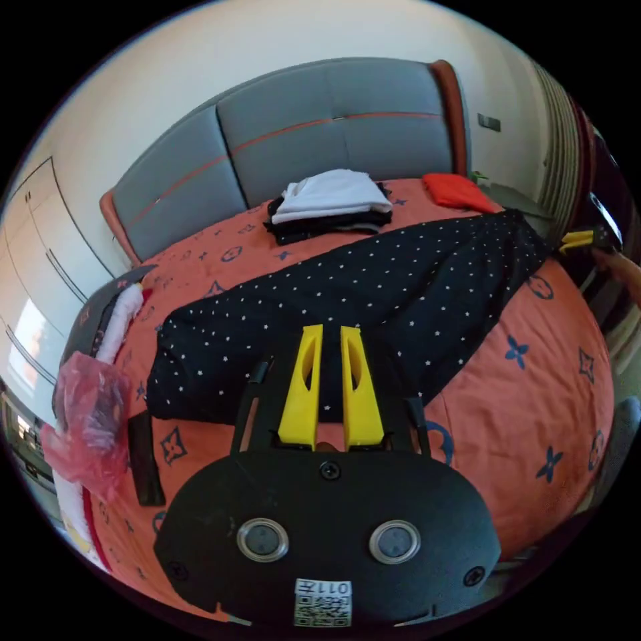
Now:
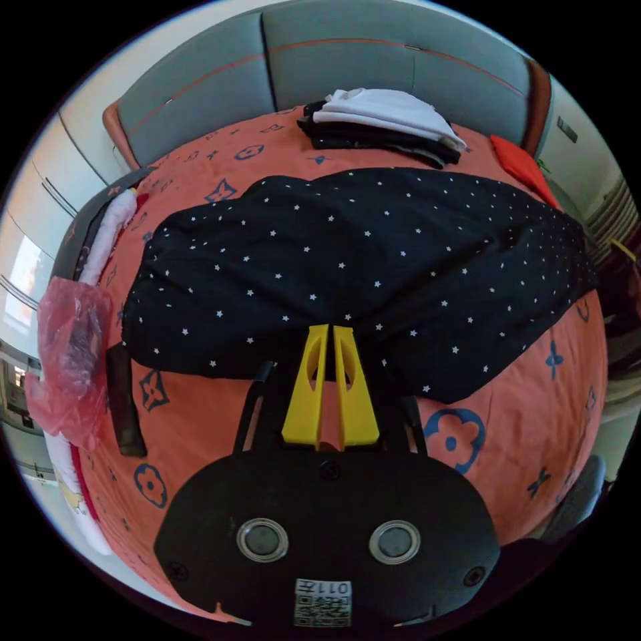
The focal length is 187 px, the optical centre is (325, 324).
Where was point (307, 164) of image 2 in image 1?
[275, 261]
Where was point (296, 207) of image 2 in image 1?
[267, 302]
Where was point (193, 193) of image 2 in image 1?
[192, 292]
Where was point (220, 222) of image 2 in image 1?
[213, 315]
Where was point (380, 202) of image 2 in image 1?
[325, 283]
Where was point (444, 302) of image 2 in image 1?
moved
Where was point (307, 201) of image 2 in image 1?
[274, 296]
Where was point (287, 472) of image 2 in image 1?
on the gripper
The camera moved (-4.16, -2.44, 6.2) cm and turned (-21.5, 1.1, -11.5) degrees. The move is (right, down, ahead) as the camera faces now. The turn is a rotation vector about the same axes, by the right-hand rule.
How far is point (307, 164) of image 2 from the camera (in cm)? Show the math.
Same point in image 1: (275, 261)
Lens distortion: too large to triangulate
Estimated depth ≈ 22.9 cm
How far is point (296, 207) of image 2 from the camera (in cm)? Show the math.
Same point in image 1: (267, 302)
Lens distortion: too large to triangulate
Estimated depth ≈ 16.5 cm
